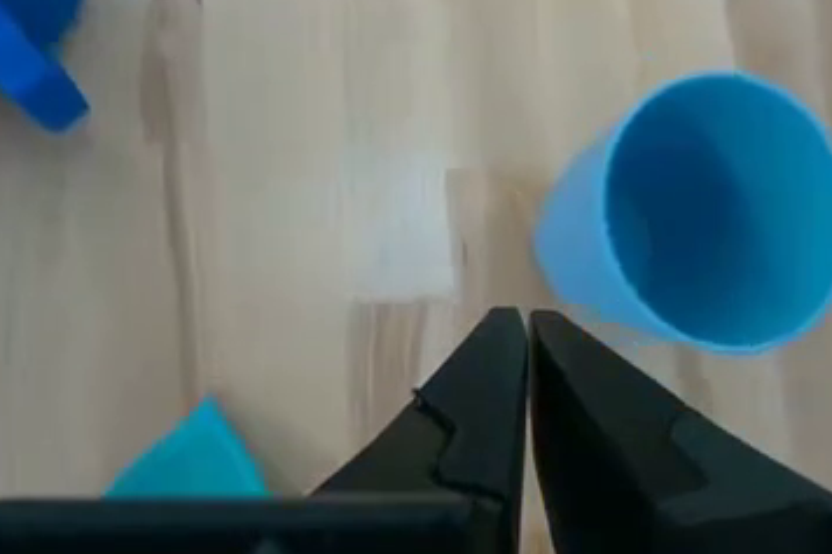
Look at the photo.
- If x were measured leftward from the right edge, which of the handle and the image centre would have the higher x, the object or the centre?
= the object
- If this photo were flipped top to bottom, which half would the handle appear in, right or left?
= left
